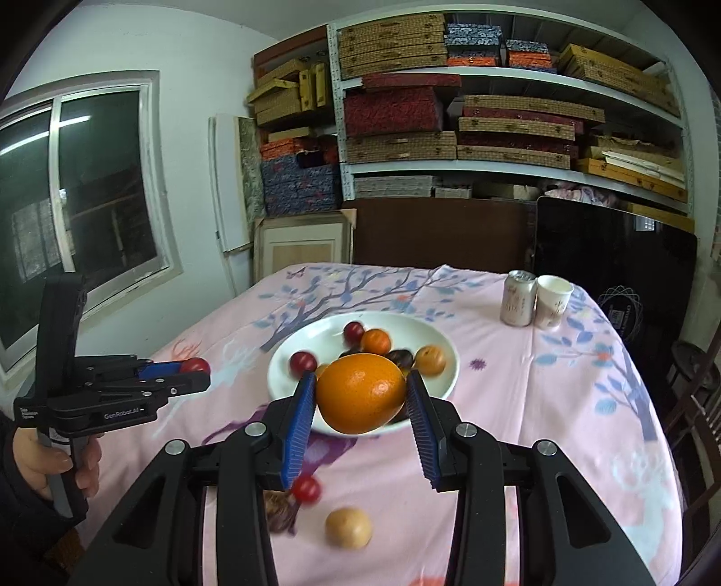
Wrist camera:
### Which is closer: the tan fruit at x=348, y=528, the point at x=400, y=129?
The tan fruit at x=348, y=528.

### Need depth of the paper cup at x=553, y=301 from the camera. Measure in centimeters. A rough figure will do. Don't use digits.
Thirty-nine centimetres.

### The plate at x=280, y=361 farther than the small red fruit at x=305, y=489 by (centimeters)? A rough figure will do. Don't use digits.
Seventeen centimetres.

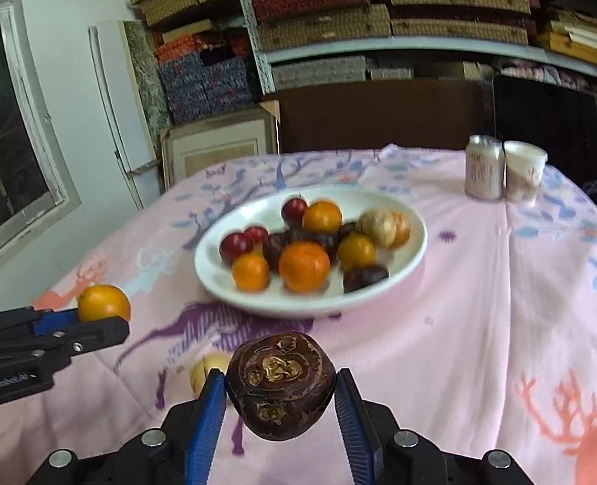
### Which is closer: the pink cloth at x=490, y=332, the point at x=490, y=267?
The pink cloth at x=490, y=332.

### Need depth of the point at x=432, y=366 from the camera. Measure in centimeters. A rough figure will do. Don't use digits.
Twenty-two centimetres.

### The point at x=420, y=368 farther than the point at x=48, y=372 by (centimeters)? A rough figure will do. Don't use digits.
Eleven centimetres.

